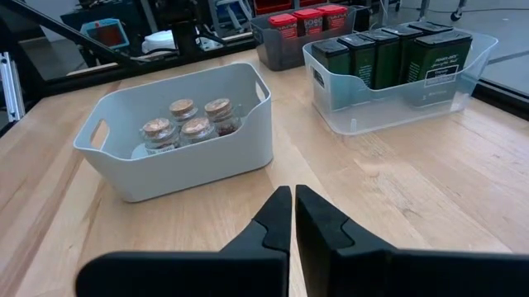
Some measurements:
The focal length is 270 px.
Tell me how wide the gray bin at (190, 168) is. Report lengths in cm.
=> 17.7 cm wide.
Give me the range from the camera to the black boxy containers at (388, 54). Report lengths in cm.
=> That's 34.0 cm.
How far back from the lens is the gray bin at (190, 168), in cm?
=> Estimated at 27.1 cm.
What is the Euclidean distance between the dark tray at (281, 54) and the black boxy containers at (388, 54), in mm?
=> ~224 mm
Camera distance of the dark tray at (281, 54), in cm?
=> Depth: 51.3 cm.
